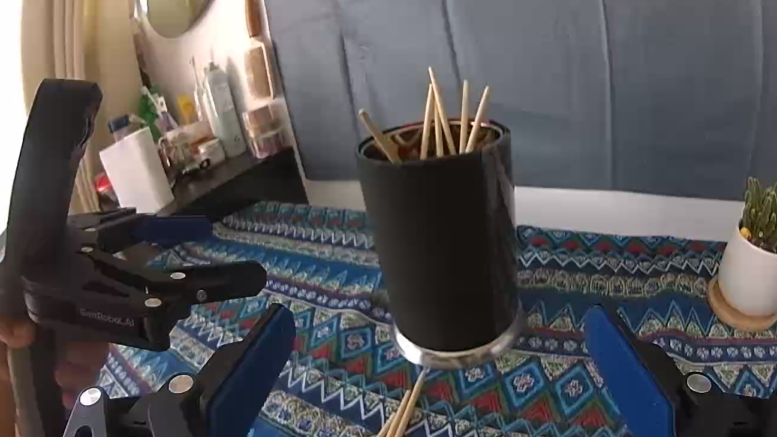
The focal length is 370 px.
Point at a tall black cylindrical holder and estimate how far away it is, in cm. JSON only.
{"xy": [440, 217], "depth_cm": 21.9}
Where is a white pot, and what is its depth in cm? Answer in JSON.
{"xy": [743, 276], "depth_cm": 21.7}
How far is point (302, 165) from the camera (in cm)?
74.4
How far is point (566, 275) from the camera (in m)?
0.34
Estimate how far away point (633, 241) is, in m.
0.37
